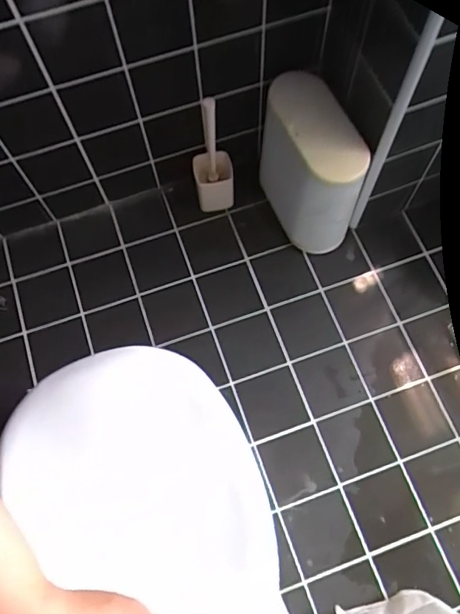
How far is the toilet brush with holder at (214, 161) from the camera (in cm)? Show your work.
Edge pixels: (202, 99), (224, 210)
Physical size ≈ 28.3 cm
Apparent size = √((224 - 202)² + (210 - 99)²) = 113 px
Focal length ≈ 480 px
Distance from the camera = focal length × physical size / apparent size = 480 × 28.3 / 113 = 120.2 cm
